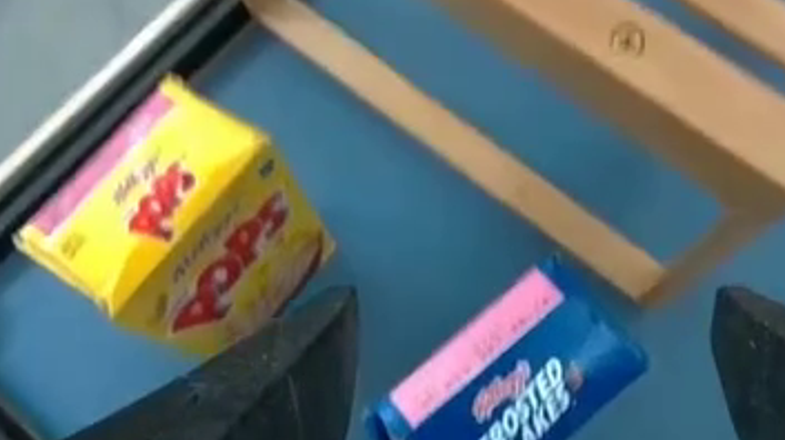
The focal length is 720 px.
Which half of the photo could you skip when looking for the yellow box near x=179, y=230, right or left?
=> Right
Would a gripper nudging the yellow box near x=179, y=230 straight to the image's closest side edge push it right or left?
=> Left
